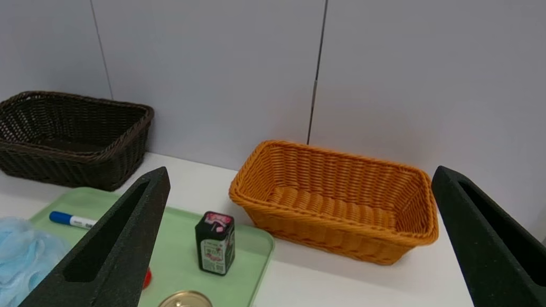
the orange basket len: 292 millimetres
depth to the green tray: 459 millimetres
distance camera to the orange basket: 612 millimetres
